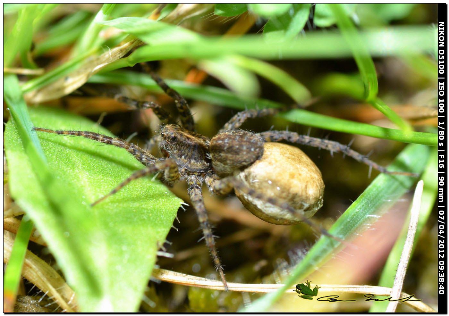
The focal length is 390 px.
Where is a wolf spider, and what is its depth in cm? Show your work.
Position in the image: (208, 157)
Endpoints: (36, 128), (410, 173)
Size in the image = sqrt((410 - 36)^2 + (173 - 128)^2) = 377 px
Real size: about 2.3 cm
Depth = focal length * real size / size in the image = 390 * 2.3 / 377 = 2.4 cm
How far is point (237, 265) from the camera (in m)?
0.024
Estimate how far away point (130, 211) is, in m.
0.018
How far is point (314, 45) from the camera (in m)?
0.016
